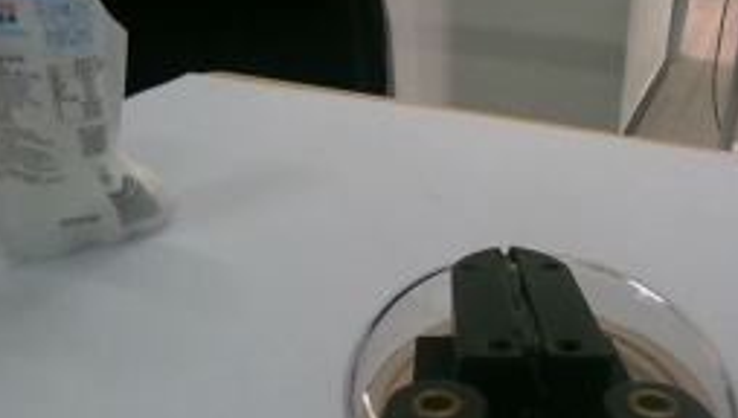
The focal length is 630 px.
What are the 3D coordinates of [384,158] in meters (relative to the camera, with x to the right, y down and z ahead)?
(0.013, -0.036, 0.457)

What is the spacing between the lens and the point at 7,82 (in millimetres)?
336

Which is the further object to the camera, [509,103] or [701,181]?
[509,103]

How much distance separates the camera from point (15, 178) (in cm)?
35.5

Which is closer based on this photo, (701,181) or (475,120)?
(701,181)

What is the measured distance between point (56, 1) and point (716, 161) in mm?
390

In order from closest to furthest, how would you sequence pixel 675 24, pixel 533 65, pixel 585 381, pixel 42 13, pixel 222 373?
pixel 585 381, pixel 222 373, pixel 42 13, pixel 533 65, pixel 675 24

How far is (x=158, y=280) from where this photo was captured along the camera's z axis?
35.7 centimetres

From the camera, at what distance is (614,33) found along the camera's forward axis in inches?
61.93

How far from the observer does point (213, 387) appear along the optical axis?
28.0 cm

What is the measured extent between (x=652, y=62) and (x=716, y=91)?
319mm

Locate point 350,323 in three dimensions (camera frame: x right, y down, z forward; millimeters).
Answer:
(-8, 56, 305)

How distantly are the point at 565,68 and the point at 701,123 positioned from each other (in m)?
0.552

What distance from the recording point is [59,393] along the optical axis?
0.948 feet

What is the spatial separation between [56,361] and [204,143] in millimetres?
236

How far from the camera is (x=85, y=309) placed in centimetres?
34.2

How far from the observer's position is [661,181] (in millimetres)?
388

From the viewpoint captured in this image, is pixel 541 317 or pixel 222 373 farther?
pixel 222 373

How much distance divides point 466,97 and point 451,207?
152.6 centimetres

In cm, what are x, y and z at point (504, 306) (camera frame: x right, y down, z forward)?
(2.0, 1.4, 9.1)

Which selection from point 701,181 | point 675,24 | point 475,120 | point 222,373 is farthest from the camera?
point 675,24

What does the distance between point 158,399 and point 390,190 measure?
7.77 inches

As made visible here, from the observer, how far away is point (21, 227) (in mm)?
372
